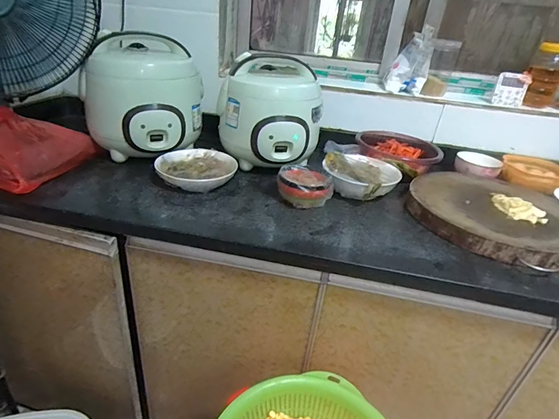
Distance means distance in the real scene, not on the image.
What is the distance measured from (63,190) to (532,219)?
38.39 inches

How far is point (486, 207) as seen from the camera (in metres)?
0.744

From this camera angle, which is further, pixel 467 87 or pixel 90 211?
pixel 467 87

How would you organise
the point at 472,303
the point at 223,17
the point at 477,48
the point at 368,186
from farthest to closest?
1. the point at 477,48
2. the point at 223,17
3. the point at 368,186
4. the point at 472,303

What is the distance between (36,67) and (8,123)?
0.586ft

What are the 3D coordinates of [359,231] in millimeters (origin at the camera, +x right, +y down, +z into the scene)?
(155, 43, 686)

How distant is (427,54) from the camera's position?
3.074 ft

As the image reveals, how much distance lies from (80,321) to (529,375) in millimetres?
952

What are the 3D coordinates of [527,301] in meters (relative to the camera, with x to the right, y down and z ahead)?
(0.400, 0.149, 0.580)

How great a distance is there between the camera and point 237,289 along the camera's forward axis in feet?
2.330

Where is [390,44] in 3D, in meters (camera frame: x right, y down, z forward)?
(0.321, -0.480, 1.031)

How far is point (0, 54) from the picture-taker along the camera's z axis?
66.4cm

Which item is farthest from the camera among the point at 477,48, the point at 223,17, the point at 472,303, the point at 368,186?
the point at 477,48

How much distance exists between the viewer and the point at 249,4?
110.2cm

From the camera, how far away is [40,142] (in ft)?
2.536

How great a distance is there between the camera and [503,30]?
3.597ft

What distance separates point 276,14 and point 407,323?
103.0cm

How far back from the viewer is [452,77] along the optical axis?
1.037 m

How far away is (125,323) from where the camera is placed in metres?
0.771

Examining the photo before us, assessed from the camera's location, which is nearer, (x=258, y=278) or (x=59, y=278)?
(x=258, y=278)

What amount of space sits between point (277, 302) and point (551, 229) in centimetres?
55.0

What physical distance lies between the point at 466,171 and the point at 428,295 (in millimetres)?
429
